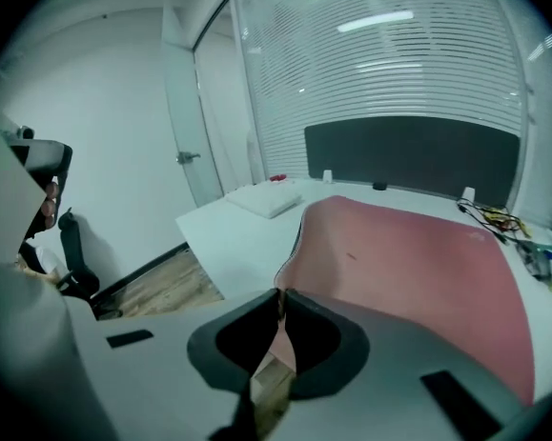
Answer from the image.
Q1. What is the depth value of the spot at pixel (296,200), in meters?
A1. approx. 0.423 m

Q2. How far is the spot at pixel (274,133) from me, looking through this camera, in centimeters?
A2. approx. 73.5 cm

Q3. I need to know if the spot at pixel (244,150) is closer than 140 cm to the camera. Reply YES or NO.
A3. NO

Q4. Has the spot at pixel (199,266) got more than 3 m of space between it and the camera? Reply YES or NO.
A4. NO

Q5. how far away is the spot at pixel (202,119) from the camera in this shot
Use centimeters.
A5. approx. 138.1 cm

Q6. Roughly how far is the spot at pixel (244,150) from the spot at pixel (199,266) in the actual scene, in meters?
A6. approx. 1.610 m

